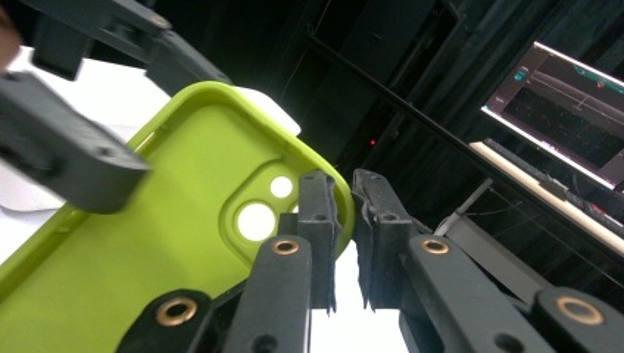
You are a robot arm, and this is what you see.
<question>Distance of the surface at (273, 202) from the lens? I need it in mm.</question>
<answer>Looks like 97 mm.</answer>
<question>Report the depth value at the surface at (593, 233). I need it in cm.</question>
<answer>Close to 93.8 cm.</answer>
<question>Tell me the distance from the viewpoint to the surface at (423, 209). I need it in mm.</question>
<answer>Close to 2075 mm.</answer>
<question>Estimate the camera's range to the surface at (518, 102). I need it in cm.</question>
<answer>About 142.4 cm.</answer>
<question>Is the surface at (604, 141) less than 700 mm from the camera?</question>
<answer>No.</answer>
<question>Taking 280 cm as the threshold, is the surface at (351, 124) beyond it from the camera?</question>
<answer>No.</answer>
